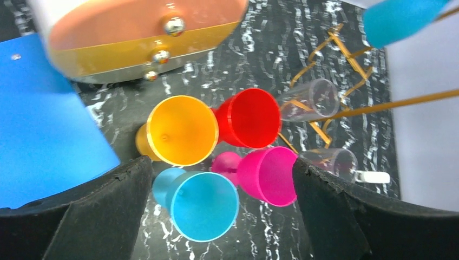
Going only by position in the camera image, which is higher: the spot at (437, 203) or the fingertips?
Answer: The fingertips.
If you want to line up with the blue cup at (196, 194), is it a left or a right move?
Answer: Left.
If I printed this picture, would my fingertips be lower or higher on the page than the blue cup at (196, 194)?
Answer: Higher.
